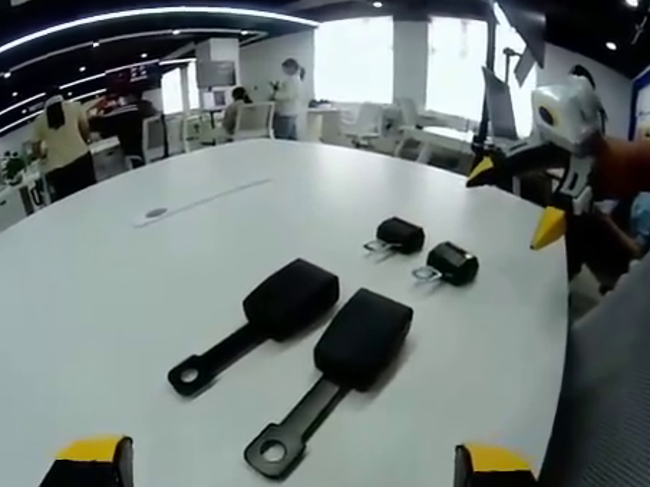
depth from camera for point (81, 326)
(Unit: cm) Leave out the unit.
21.9
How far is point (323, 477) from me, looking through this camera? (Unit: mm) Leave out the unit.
133
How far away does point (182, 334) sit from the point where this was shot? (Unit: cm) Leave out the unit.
22.5
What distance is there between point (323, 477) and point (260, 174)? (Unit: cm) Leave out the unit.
59.4
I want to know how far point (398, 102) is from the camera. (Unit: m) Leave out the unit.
3.686
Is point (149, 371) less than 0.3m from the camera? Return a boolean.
True
